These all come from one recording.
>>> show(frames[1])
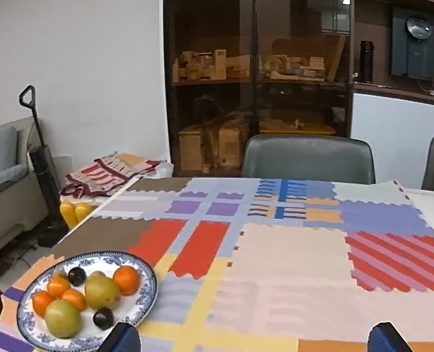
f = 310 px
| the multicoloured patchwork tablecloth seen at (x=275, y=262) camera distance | 456 millimeters |
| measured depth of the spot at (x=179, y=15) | 1395 millimeters |
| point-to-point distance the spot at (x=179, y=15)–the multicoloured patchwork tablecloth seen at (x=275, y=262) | 1351 millimeters |
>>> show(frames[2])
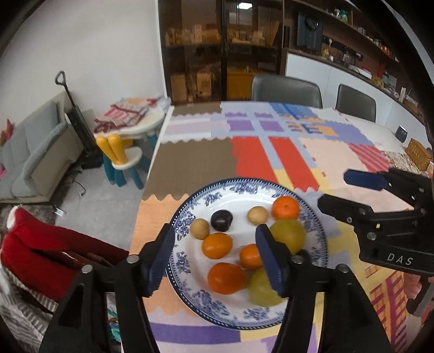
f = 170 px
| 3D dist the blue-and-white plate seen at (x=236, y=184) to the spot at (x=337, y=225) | 187 millimeters |
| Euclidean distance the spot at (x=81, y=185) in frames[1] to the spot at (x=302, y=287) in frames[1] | 1376 millimeters |
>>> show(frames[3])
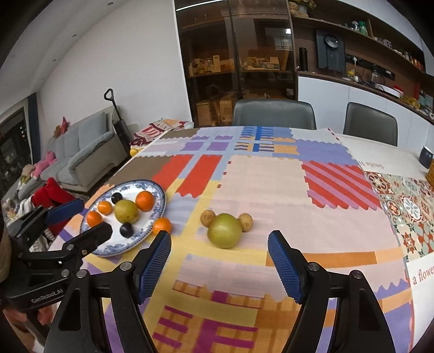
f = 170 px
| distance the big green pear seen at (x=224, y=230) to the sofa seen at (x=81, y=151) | 1878 millimeters |
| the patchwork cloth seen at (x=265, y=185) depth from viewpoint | 339 millimeters |
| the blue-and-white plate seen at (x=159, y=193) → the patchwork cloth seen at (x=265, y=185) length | 220 millimeters |
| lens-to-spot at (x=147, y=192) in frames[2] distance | 267 millimeters |
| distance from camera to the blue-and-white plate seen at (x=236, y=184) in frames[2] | 261 millimeters |
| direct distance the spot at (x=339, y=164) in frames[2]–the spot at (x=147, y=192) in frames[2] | 418 millimeters |
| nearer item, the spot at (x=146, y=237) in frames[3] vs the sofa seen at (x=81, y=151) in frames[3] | The spot at (x=146, y=237) in frames[3] |
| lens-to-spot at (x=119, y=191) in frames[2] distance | 1237 millimeters |
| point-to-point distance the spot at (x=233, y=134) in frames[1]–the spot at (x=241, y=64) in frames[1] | 346 millimeters |
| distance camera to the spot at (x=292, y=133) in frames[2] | 403 millimeters |
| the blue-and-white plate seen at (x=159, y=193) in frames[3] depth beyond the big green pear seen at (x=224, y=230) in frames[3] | 117 millimeters |
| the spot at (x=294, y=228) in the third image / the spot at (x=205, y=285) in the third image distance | 160 millimeters |
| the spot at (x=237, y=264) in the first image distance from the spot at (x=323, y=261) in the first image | 134 millimeters |
